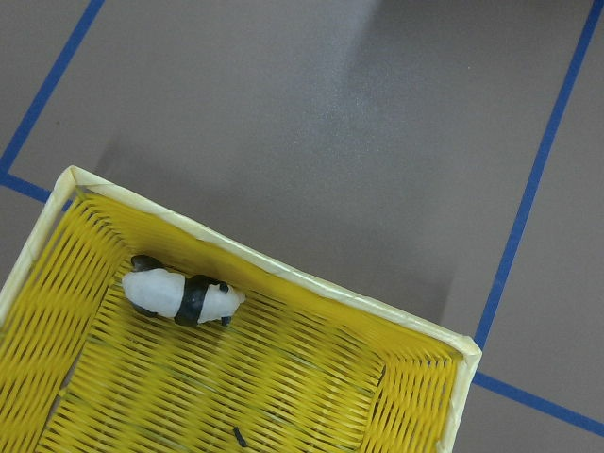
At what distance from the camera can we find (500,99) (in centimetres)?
38.5

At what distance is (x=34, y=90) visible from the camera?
347 mm

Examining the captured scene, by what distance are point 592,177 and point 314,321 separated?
0.277 meters

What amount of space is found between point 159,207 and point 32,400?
0.156m

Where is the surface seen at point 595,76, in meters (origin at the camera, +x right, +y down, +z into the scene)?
(0.269, -0.136, 0.397)

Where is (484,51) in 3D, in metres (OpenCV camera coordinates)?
(0.163, -0.156, 0.389)

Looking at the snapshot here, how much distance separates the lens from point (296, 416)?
1.065ft

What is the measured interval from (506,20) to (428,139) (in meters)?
0.139

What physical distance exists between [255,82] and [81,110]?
5.56 inches

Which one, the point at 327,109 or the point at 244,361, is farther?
the point at 327,109

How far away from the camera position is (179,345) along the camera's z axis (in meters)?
0.325

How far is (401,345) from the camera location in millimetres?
304

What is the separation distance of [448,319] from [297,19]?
0.932 ft

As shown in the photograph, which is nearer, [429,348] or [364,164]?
[429,348]

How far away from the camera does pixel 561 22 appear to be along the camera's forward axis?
0.401m

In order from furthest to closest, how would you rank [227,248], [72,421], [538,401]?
[538,401]
[72,421]
[227,248]

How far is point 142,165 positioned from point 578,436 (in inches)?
16.39

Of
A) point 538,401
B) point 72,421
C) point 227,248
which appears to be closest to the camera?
point 227,248

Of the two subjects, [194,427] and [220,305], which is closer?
[220,305]

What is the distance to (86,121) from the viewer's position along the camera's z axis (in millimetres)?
348

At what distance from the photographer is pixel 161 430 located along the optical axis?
313 millimetres

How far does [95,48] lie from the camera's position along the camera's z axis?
35.6cm

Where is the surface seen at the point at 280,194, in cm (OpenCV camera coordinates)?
(-1.8, -2.5, 35.5)
